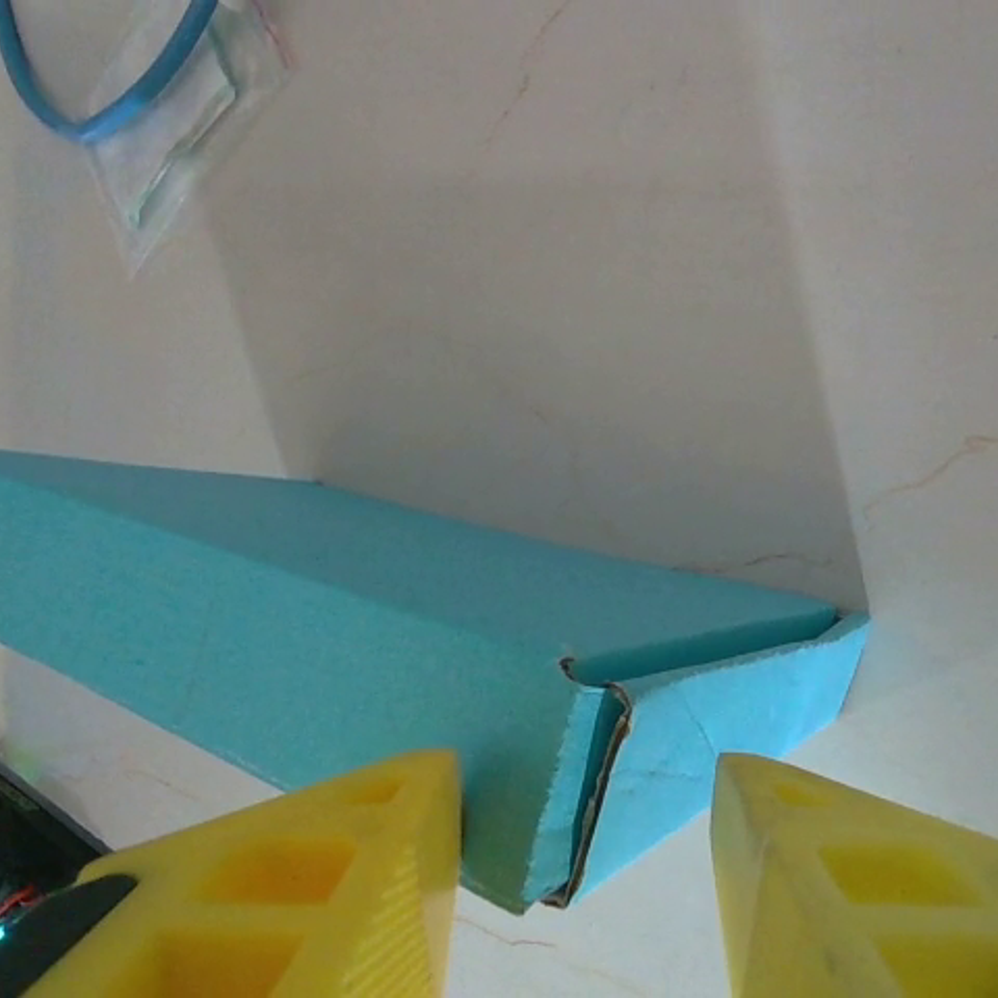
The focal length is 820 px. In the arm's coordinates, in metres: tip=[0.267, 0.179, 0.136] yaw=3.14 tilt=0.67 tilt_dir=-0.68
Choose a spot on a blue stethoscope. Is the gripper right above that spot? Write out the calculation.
Blue stethoscope: at (117, 115)
Going straight down, the gripper lands at: (668, 738)
Gap right in the picture ~ -0.297 m
Gap up in the picture ~ 0.177 m
Picture right, in the arm's axes = (cos(yaw), sin(yaw)) = (cos(3.14), sin(3.14)) = (-1.000, 0.002)
Picture up, in the arm's axes = (-sin(yaw), cos(yaw)) = (-0.002, -1.000)
Move = gap right * picture right + gap up * picture up = -0.297 * (-1.000, 0.002) + 0.177 * (-0.002, -1.000) = (0.297, -0.178) m
New position = tip + move = (0.267, 0.179) + (0.297, -0.178) = (0.564, 0.001) m
Distance to move = sqrt(0.297**2 + (-0.178)**2) = 0.346 m
Lined up (within 0.02 m)? 0.346 >= 0.02, so no
